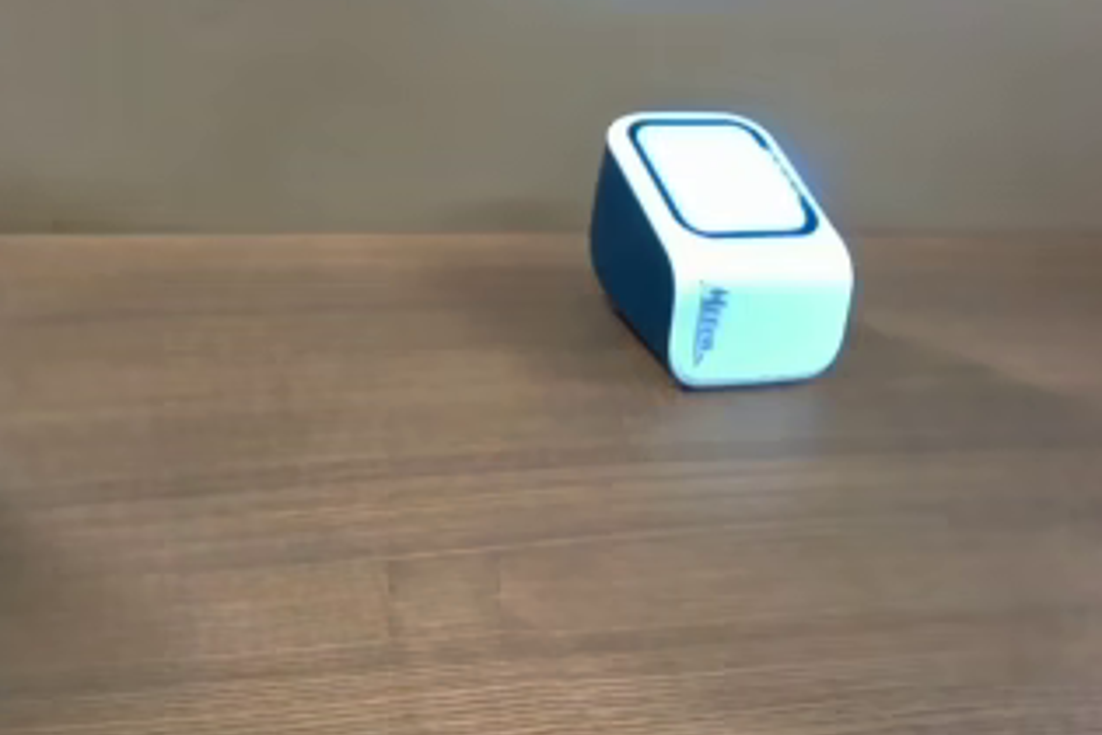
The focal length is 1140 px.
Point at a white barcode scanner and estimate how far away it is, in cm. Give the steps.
Position in the image: (718, 250)
Endpoints: (592, 250), (848, 250)
Apparent size = 848 - 592 = 256 px
Real size ≈ 11.4 cm
Distance from the camera = focal length · real size / apparent size = 1140 · 11.4 / 256 = 50.8 cm
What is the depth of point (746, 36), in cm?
60.2
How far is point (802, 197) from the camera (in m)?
0.512
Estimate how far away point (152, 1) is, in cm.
53.9
